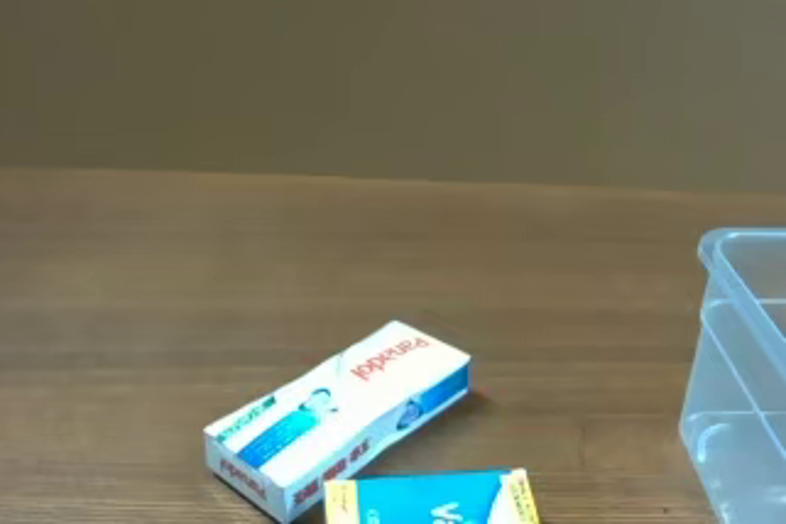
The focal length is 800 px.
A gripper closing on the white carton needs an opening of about 0.047 metres.
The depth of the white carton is 0.323 metres.
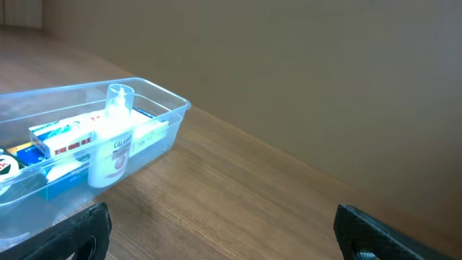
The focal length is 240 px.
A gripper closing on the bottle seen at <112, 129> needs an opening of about 0.043 metres.
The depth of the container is 0.225 metres.
